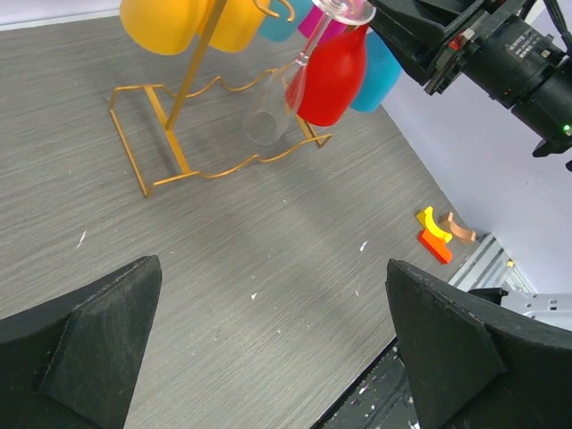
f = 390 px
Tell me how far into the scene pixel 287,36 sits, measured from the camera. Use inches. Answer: 20.7 inches from the camera.
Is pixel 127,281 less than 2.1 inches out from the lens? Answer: No
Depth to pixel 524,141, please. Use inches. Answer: About 28.6 inches.
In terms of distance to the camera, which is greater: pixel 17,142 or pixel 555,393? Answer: Pixel 17,142 sits farther back.
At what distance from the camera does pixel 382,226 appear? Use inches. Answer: Roughly 28.8 inches.
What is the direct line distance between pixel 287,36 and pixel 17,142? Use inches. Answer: Looks like 15.1 inches.
